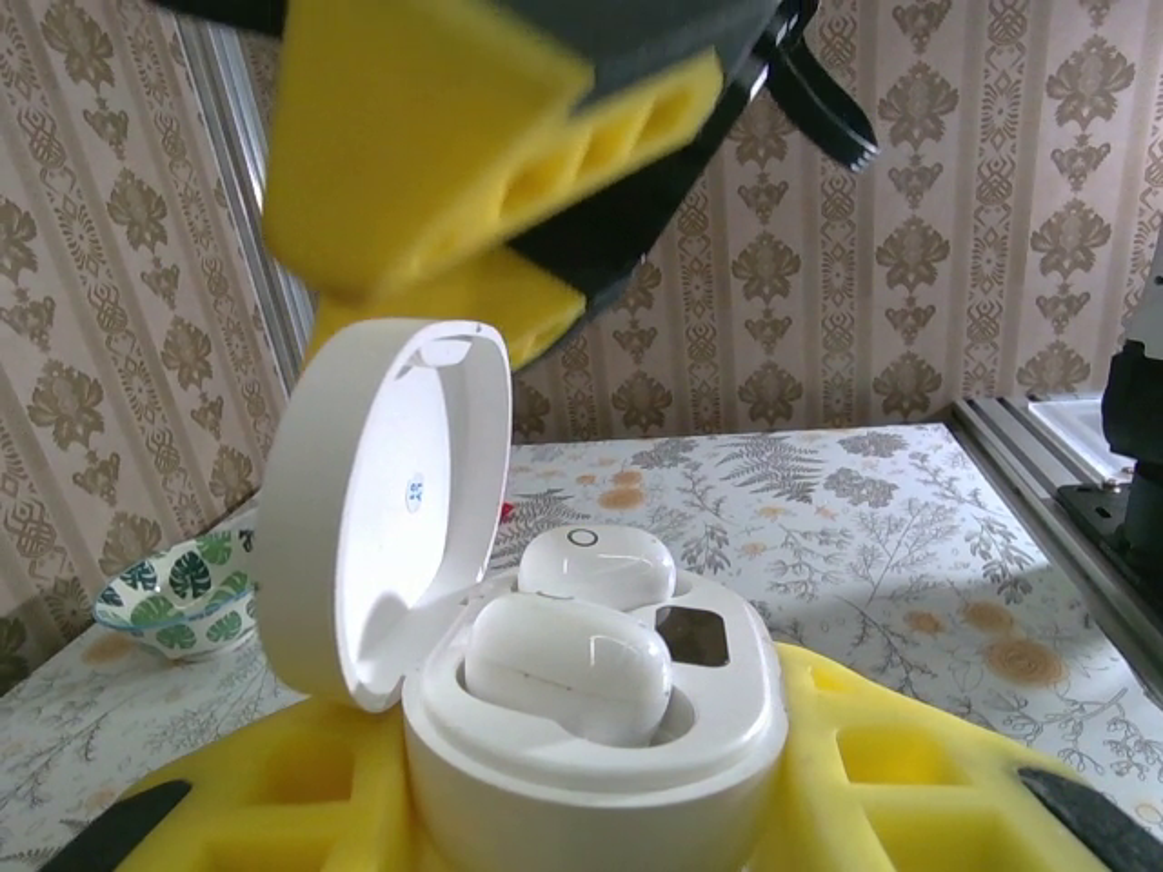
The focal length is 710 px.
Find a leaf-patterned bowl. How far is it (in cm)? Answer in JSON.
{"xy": [168, 598], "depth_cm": 52.3}
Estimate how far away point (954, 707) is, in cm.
36.8
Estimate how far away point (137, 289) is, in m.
0.633
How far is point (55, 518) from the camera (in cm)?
54.5
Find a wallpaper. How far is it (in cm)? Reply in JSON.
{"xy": [142, 389], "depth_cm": 63.4}
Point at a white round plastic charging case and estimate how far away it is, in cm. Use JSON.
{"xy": [389, 455], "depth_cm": 8.0}
